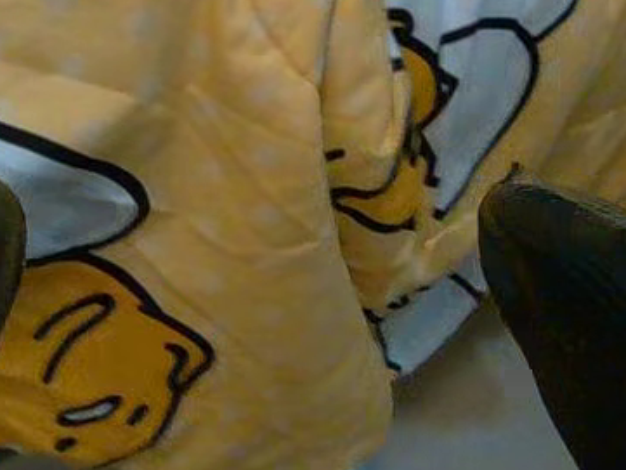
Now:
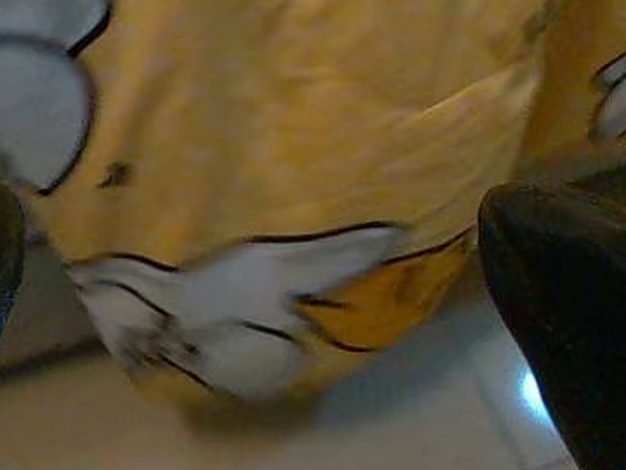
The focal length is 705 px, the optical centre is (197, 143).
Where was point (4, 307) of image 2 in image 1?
on the gripper
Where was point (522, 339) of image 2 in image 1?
on the gripper
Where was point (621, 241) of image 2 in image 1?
on the gripper
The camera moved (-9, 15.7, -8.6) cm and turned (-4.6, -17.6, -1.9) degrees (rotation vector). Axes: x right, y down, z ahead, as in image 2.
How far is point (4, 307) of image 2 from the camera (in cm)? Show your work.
Match in image 1: it moves with the camera, so can't triangulate
Depth by eye ≈ 9.8 cm
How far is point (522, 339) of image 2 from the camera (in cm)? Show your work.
Match in image 1: it moves with the camera, so can't triangulate
Depth by eye ≈ 9.3 cm
